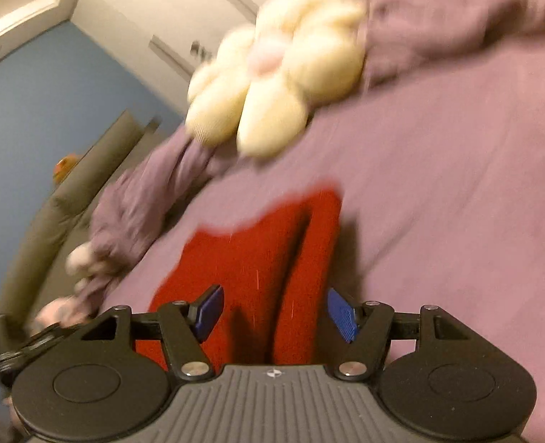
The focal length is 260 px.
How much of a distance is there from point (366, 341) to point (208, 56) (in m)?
2.31

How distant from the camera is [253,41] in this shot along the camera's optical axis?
63.9cm

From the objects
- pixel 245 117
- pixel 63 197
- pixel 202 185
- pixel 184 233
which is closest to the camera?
pixel 245 117

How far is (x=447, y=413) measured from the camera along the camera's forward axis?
3.5cm

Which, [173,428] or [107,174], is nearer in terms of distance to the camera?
[173,428]

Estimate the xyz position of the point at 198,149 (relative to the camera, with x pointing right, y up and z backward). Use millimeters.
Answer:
(-209, 203, -717)

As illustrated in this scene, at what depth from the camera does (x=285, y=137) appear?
0.51 m

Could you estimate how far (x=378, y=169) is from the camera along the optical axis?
27.7 centimetres

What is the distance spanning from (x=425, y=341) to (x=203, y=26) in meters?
2.29

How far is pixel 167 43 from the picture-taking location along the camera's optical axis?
5.821ft

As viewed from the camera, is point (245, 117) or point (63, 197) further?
point (63, 197)

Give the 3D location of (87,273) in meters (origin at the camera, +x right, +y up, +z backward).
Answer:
(-0.783, -0.213, -0.926)

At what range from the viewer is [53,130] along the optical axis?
4.717ft

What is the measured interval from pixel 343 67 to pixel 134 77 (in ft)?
7.88

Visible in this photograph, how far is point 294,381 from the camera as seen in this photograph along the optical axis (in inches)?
2.08

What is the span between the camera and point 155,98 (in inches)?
84.64

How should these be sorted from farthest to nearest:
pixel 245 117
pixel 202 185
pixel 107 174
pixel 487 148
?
pixel 107 174
pixel 202 185
pixel 245 117
pixel 487 148

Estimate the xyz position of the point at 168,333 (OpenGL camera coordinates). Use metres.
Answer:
(-0.032, -0.034, -0.072)

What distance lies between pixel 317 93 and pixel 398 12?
0.24m

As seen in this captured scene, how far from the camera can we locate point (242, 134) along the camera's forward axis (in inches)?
22.10

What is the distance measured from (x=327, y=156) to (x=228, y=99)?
1.135ft

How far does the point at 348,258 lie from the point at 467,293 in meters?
0.11

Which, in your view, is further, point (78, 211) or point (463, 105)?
point (78, 211)
